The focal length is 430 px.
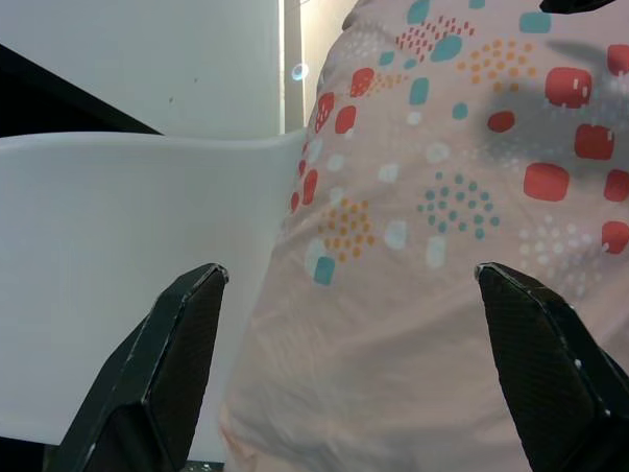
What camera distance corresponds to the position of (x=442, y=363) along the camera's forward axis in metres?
0.311

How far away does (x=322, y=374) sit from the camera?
36.6cm

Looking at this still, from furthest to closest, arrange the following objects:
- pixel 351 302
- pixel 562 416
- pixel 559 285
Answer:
pixel 351 302
pixel 559 285
pixel 562 416

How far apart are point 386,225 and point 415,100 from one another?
0.383ft

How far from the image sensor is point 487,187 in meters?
0.326

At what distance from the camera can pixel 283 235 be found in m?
0.438

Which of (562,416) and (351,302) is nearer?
(562,416)

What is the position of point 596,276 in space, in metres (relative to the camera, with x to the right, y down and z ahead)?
(0.202, 0.029, 0.298)

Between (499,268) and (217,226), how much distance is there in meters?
0.439

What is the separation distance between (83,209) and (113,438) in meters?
0.418

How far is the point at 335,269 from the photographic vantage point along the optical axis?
1.233 ft

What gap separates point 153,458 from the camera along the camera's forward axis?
0.073m

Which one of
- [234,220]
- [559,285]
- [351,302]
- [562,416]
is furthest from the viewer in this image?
[234,220]

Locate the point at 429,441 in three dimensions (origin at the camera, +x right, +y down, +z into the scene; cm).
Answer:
(8.3, 14.8, 30.4)

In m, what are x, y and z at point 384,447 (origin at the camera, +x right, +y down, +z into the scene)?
(0.054, 0.162, 0.324)

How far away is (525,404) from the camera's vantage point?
0.087m

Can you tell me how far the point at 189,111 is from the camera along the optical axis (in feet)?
2.609

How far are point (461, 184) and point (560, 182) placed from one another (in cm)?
7.1

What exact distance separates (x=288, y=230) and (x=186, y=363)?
349 millimetres

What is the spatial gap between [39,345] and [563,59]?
1.665ft

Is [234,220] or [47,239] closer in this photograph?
[47,239]

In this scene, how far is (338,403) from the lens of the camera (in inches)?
13.90

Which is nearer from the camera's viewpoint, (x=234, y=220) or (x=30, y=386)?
(x=30, y=386)
